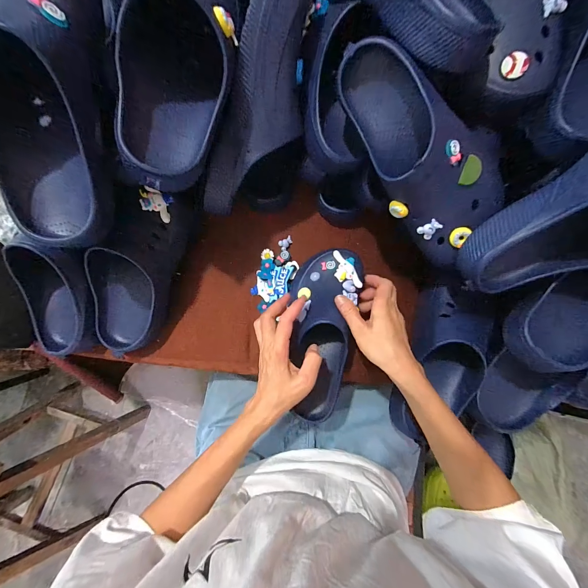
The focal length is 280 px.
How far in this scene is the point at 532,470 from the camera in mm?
839

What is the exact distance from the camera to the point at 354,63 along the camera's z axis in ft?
1.069

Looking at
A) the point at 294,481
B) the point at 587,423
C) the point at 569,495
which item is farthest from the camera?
the point at 587,423

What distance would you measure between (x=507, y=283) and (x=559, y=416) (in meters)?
1.114

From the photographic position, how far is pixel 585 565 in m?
1.018

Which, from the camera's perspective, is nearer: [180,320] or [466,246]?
[466,246]

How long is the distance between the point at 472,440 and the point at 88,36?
0.586 meters

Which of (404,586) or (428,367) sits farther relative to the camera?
(428,367)

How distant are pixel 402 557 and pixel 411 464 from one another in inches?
11.18

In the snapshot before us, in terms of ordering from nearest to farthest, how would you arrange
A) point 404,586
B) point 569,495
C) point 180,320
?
point 404,586 < point 180,320 < point 569,495

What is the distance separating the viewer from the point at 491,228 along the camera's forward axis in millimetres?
314

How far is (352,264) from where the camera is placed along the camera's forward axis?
1.399 ft

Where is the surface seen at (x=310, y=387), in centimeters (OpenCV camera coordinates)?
(2.0, 11.3, 34.5)

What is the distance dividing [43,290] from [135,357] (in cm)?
16.3

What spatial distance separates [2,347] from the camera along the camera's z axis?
0.488m

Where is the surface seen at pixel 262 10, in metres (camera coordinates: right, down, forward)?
(-0.033, -0.296, 0.297)

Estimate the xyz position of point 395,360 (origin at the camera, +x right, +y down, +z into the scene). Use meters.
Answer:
(0.120, 0.078, 0.336)

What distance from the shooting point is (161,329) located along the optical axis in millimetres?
455

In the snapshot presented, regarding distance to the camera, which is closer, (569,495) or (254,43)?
(254,43)

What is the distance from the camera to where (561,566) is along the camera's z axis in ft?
0.906

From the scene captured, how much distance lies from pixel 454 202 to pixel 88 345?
525 mm

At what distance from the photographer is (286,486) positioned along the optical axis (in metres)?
0.415

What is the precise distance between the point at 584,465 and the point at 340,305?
133.8 cm
